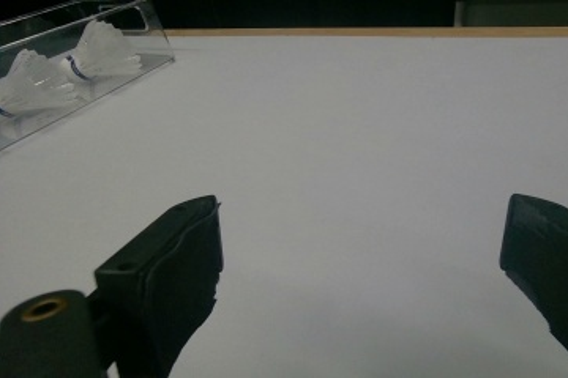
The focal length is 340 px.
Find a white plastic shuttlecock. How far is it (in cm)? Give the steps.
Position in the image: (37, 88)
Opposite edges: (26, 50), (38, 109)
Apparent size = √((38 − 26)² + (109 − 50)²) = 60 px
Physical size ≈ 5.7 cm
Distance = focal length × physical size ÷ apparent size = 340 × 5.7 ÷ 60 = 32.3 cm
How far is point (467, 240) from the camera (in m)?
0.175
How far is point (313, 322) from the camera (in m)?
0.152
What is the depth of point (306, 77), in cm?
36.0
